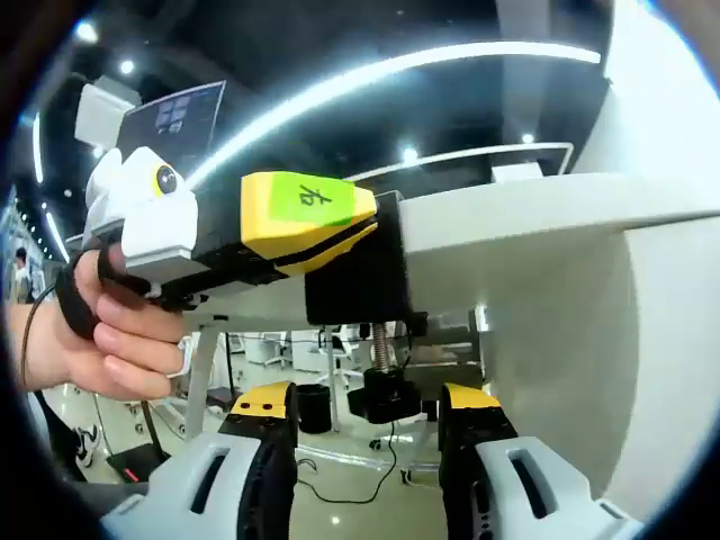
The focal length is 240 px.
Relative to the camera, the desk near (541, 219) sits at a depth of 7.5 cm.
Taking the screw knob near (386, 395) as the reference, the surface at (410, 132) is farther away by 252.8 cm.
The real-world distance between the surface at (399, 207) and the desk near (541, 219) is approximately 6.0 cm.
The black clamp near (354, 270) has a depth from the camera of 9.8 cm.
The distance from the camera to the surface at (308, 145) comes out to 277.5 cm.
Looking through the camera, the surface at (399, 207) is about 9.8 cm away.
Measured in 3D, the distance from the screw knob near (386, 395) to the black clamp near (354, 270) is 6.1 cm.
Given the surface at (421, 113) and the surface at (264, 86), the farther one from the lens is the surface at (421, 113).
